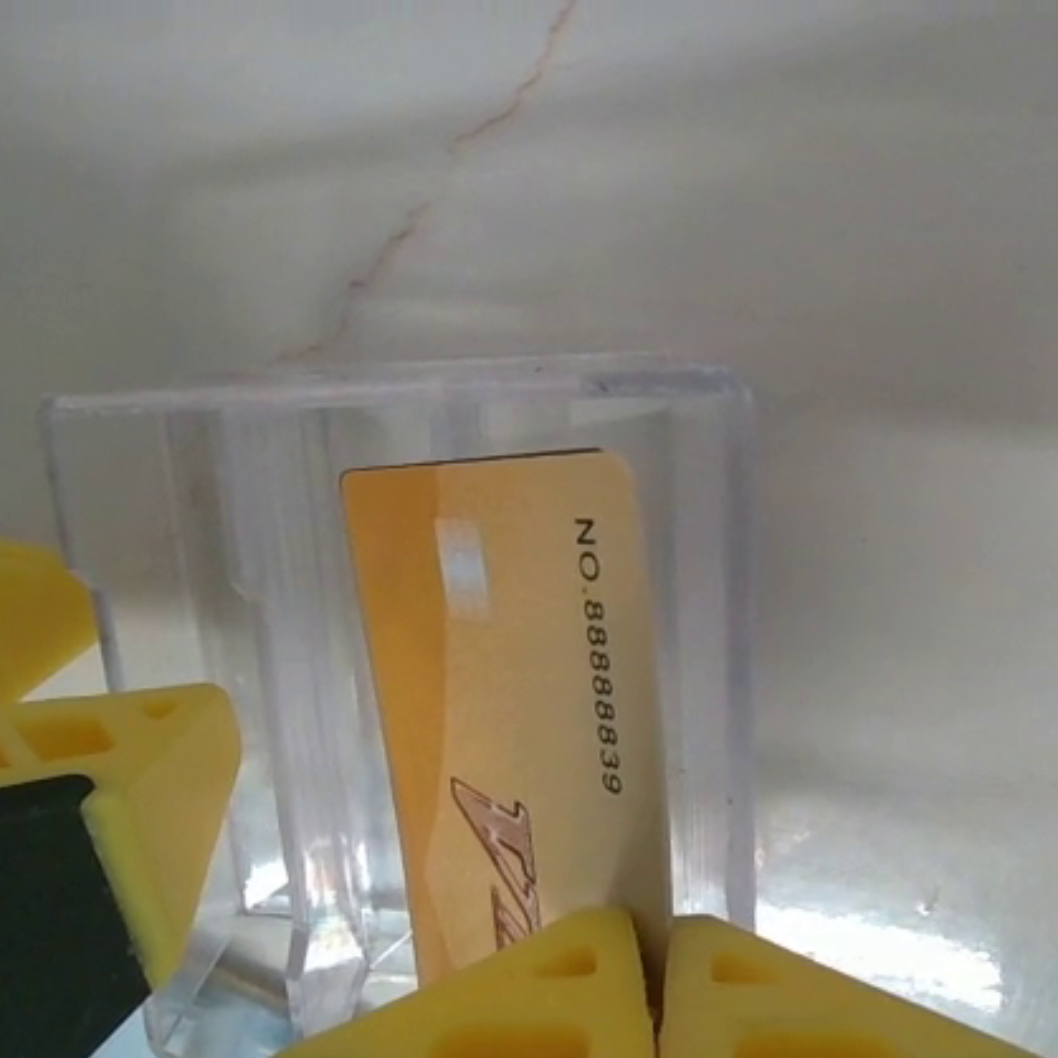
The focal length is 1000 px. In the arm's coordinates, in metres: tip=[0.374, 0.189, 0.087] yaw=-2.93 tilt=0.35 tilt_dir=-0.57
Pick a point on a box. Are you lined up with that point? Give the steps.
Box: at (201, 512)
Going straight down, the gripper lands at: (771, 717)
Gap right in the picture ≈ -0.107 m
Gap up in the picture ≈ 0.030 m
Picture right, in the arm's axes = (cos(yaw), sin(yaw)) = (cos(-2.93), sin(-2.93)) = (-0.978, -0.210)
Picture up, in the arm's axes = (-sin(yaw), cos(yaw)) = (0.210, -0.978)
Move = gap right × picture right + gap up × picture up = -0.107 × (-0.978, -0.210) + 0.030 × (0.210, -0.978) = (0.111, -0.007) m
Goal = tip + move = (0.374, 0.189) + (0.111, -0.007) = (0.485, 0.182) m
Distance to move = √(0.111² + (-0.007)²) = 0.111 m
Lined up (within 0.02 m)? 0.111 ≥ 0.02, so no
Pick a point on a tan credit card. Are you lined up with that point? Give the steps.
Tan credit card: at (497, 568)
Going straight down, the gripper lands at: (771, 717)
Gap right in the picture ≈ -0.020 m
Gap up in the picture ≈ 0.036 m
Picture right, in the arm's axes = (cos(yaw), sin(yaw)) = (cos(-2.93), sin(-2.93)) = (-0.978, -0.210)
Picture up, in the arm's axes = (-sin(yaw), cos(yaw)) = (0.210, -0.978)
Move = gap right × picture right + gap up × picture up = -0.020 × (-0.978, -0.210) + 0.036 × (0.210, -0.978) = (0.027, -0.031) m
Goal = tip + move = (0.374, 0.189) + (0.027, -0.031) = (0.401, 0.158) m
Distance to move = √(0.027² + (-0.031)²) = 0.041 m
Lined up (within 0.02 m)? 0.041 ≥ 0.02, so no
